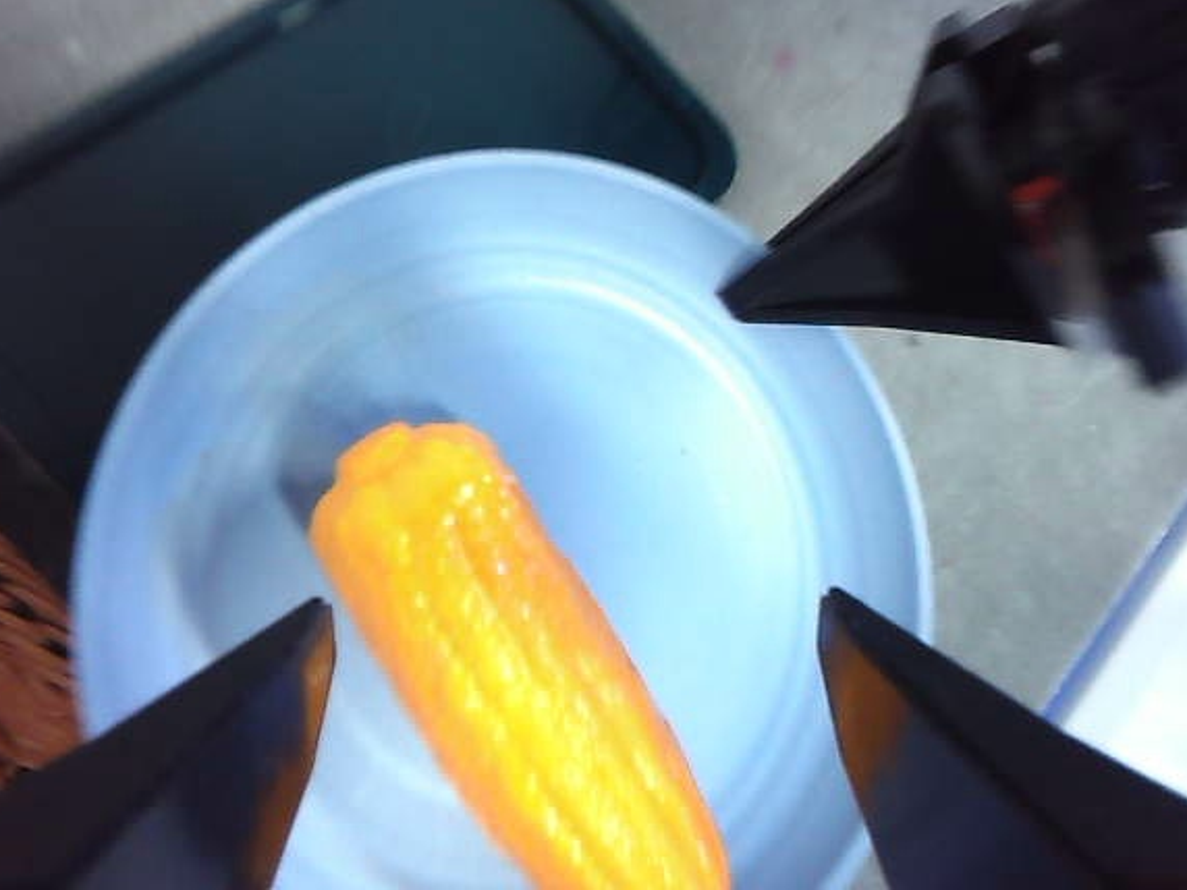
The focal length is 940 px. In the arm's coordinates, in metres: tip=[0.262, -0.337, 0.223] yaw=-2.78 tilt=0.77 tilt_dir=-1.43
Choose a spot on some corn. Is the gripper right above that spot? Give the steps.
Corn: at (505, 664)
Where the gripper would land: (497, 685)
Offset right in the image ≈ 0.000 m
Offset up in the image ≈ 0.004 m
Image right, in the arm's axes = (cos(yaw), sin(yaw)) = (cos(-2.78), sin(-2.78)) = (-0.935, -0.354)
Image up, in the arm's axes = (-sin(yaw), cos(yaw)) = (0.354, -0.935)
Move = offset right × image right + offset up × image up = 0.000 × (-0.935, -0.354) + 0.004 × (0.354, -0.935) = (0.001, -0.004) m
New position = tip + move = (0.262, -0.337) + (0.001, -0.004) = (0.263, -0.341) m
Distance to move = √(0.001² + (-0.004)²) = 0.004 m
Lined up (within 0.02 m)? 0.004 < 0.02, so yes
